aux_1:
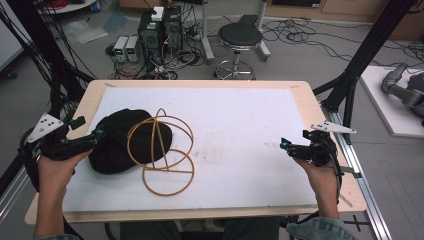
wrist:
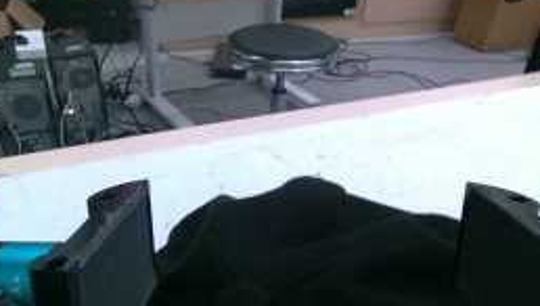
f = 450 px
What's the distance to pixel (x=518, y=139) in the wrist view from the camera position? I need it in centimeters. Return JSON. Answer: {"answer_cm": 51}
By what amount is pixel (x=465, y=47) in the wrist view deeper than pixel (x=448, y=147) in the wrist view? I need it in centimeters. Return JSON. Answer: {"answer_cm": 254}
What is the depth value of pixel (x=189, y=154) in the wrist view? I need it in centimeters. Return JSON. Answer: {"answer_cm": 43}
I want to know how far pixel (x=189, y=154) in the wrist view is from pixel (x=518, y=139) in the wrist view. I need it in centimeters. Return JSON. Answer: {"answer_cm": 36}
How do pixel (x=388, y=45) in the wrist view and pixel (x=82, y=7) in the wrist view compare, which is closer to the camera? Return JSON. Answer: {"answer": "pixel (x=82, y=7) in the wrist view"}
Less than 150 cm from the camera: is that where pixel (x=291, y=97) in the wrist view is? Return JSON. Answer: {"answer": false}
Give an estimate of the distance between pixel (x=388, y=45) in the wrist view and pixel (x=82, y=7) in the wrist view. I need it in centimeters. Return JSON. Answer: {"answer_cm": 181}
